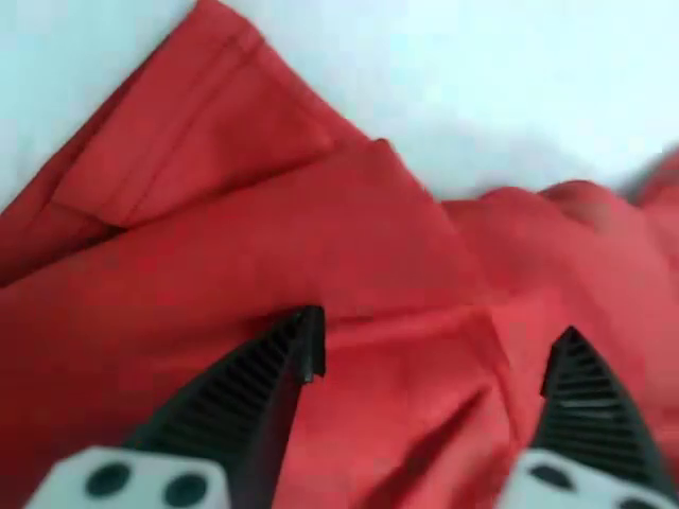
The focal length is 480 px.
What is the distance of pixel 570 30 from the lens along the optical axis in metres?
0.164

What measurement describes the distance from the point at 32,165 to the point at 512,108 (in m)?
0.164

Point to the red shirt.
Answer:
(211, 264)

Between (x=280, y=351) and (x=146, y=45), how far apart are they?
108 mm

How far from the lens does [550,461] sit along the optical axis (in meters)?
0.076

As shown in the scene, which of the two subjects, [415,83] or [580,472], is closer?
[580,472]

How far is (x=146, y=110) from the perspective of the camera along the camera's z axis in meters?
0.151

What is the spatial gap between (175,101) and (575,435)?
0.142m

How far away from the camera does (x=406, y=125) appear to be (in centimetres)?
16.7

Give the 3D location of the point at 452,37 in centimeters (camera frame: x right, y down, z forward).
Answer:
(3.4, -7.3, 16.2)

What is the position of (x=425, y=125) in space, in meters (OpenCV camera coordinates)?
(0.026, -0.045, 0.167)

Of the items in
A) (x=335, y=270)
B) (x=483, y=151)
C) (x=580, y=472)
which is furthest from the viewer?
(x=483, y=151)

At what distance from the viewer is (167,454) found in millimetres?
80

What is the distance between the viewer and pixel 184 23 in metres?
0.150

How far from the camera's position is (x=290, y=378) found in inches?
4.43

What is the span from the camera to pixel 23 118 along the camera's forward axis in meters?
0.154

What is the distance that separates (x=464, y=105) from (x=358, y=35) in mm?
43

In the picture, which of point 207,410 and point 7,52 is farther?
point 7,52
